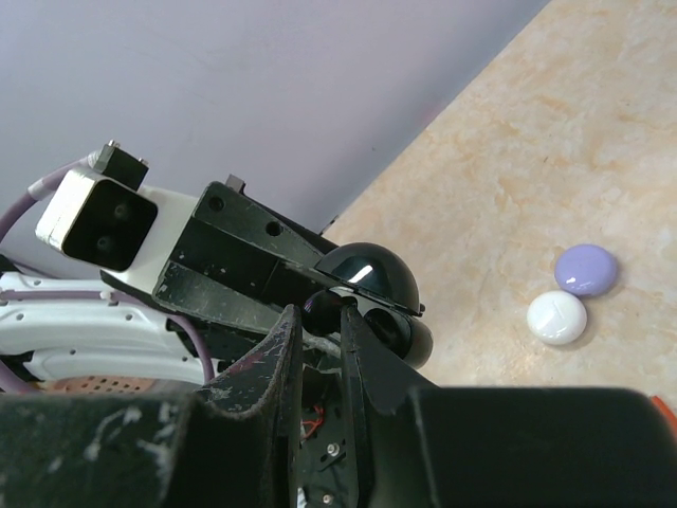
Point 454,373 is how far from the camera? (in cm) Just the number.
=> 42.5
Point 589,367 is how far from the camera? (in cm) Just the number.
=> 34.5
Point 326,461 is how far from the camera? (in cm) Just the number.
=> 46.5
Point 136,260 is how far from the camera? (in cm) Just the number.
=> 21.9
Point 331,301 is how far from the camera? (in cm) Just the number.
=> 14.9
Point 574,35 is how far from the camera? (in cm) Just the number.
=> 52.2
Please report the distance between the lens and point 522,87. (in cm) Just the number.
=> 54.3
